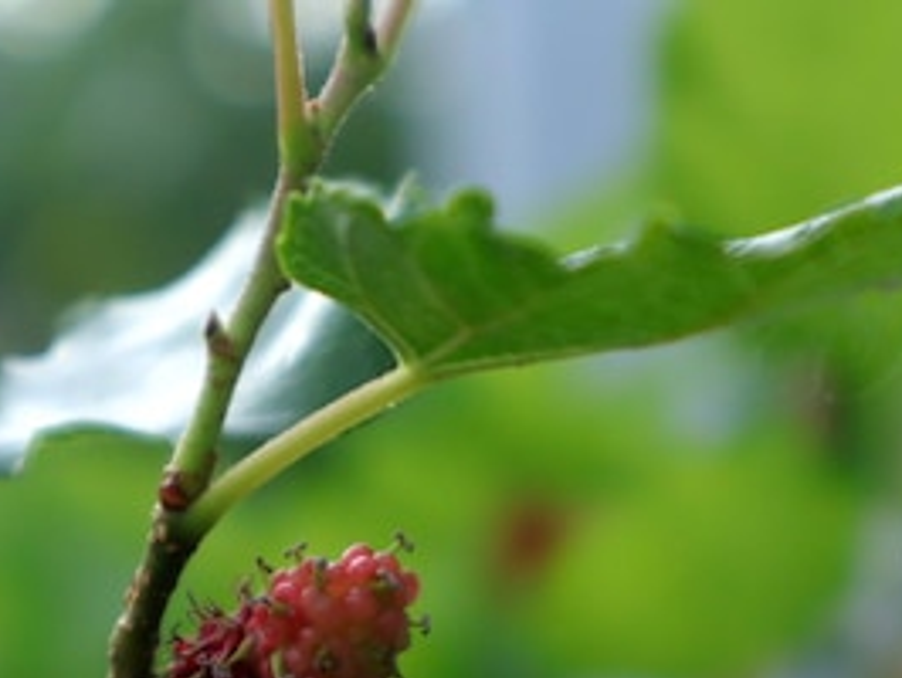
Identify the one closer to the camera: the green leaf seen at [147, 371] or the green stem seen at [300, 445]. The green stem.
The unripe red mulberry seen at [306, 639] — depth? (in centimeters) About 23.0 centimeters.
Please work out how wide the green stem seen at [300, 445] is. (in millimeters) About 2 millimeters.
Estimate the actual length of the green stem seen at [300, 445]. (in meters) About 0.016 meters.
